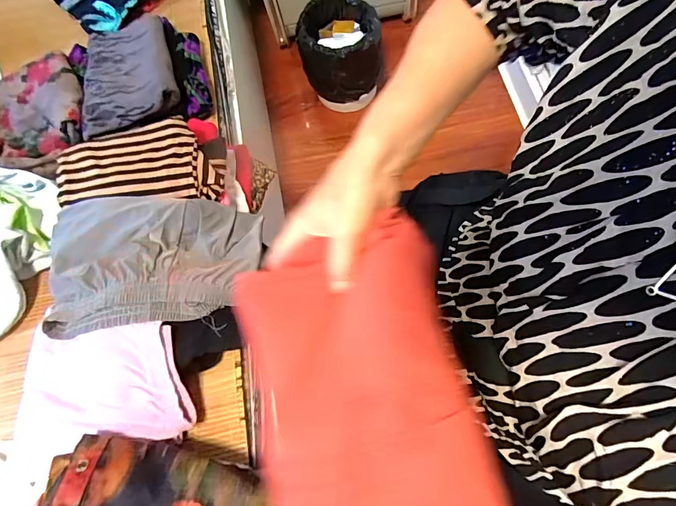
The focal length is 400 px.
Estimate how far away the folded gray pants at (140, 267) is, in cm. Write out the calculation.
Edge pixels: (49, 264), (259, 264)
Actual size ≈ 30.4 cm
Apparent size = 259 − 49 = 210 px
Distance from the camera = focal length × actual size ÷ apparent size = 400 × 30.4 ÷ 210 = 57.9 cm
